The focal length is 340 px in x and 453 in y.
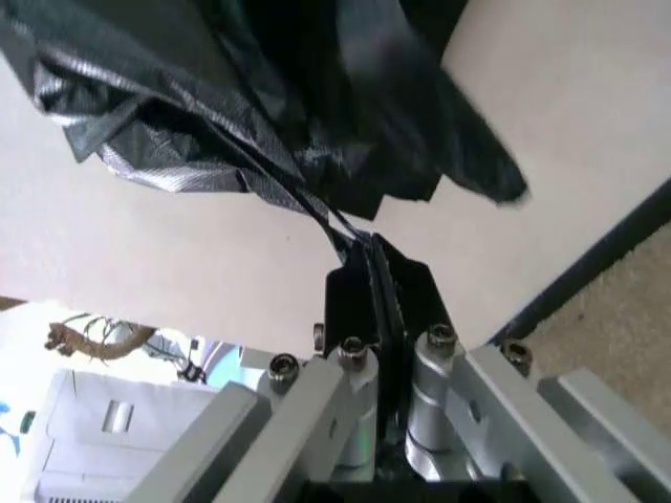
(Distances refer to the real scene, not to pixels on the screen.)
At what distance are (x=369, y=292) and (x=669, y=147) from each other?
0.501 m

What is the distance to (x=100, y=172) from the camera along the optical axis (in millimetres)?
422

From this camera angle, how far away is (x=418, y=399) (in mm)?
94

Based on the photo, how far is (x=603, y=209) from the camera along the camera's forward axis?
466 millimetres

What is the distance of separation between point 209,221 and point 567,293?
591mm

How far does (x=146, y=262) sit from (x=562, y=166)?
0.597 metres

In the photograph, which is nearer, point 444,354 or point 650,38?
point 444,354

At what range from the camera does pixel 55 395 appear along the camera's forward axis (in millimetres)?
1023

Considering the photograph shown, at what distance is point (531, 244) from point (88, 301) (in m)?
0.736

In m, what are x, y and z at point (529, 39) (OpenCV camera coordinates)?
(0.193, -0.157, 0.329)

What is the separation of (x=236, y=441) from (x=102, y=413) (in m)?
1.245

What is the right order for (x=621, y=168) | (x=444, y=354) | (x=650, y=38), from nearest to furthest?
(x=444, y=354) → (x=650, y=38) → (x=621, y=168)

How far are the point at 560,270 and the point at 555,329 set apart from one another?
10.4 centimetres

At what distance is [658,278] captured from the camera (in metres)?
0.468

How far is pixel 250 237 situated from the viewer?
1.627 feet

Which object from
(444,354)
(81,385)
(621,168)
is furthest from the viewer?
(81,385)

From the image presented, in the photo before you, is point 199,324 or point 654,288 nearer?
point 654,288

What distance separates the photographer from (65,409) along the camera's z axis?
1.015 metres

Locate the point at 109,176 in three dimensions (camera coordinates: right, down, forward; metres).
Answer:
(-0.281, -0.073, 0.427)

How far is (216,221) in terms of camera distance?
1.567 ft

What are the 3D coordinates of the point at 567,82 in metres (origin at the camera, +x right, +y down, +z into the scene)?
(0.249, -0.136, 0.355)

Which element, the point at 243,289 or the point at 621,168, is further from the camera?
the point at 243,289

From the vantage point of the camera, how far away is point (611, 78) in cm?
35.2
